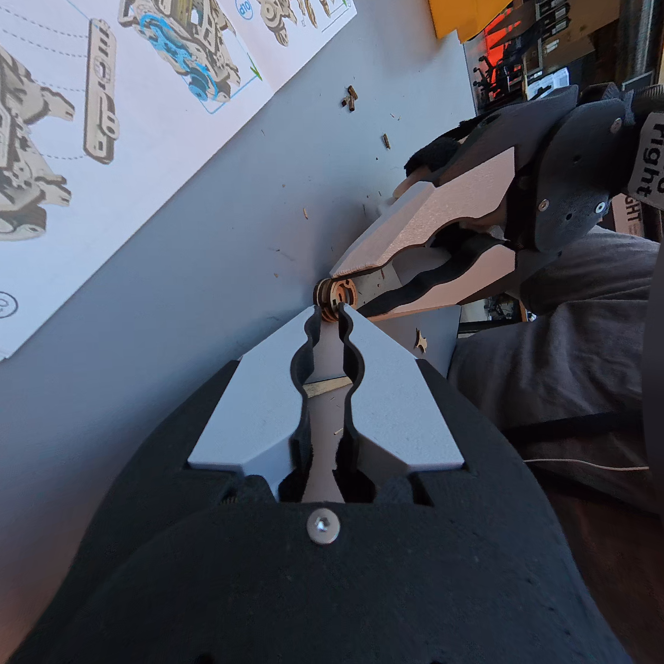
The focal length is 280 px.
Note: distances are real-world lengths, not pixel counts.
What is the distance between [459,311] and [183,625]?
0.43 m

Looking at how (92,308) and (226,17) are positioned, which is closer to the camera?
(92,308)

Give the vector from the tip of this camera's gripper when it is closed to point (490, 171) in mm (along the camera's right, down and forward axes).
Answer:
(75, -61, -21)

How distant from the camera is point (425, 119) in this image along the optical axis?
0.33 metres

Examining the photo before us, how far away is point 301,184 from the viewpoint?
153 mm

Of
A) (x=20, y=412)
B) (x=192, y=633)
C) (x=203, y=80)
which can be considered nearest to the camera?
(x=192, y=633)

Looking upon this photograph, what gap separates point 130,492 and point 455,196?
160 mm

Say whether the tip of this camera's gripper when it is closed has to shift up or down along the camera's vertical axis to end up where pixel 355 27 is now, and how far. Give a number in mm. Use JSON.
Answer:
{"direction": "up", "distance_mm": 214}

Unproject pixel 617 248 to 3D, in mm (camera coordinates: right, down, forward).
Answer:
(318, -93, 311)

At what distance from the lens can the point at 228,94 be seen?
4.48 inches

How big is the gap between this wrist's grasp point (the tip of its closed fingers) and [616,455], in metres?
0.25

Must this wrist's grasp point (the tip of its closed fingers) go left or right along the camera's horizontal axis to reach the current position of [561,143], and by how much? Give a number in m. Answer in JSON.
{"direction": "right", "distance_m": 0.107}

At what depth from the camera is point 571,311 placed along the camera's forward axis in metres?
0.31

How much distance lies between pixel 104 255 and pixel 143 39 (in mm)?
73

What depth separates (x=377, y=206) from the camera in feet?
0.73

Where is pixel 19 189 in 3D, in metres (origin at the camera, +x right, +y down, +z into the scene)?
(-0.078, -0.036, 0.069)

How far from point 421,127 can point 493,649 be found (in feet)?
1.32

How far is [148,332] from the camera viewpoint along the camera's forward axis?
3.57 inches

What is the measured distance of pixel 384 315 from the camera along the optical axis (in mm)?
158

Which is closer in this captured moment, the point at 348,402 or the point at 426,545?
the point at 426,545

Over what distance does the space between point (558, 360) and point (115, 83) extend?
1.183 feet

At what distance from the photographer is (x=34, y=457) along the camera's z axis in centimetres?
6.9

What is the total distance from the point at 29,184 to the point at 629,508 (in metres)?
0.35

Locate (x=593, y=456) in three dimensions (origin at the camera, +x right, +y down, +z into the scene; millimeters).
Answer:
(208, 99, 222)

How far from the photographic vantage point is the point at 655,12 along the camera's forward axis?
3958mm

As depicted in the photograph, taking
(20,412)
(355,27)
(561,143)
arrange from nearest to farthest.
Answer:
1. (20,412)
2. (561,143)
3. (355,27)

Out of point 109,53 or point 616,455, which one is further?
point 616,455
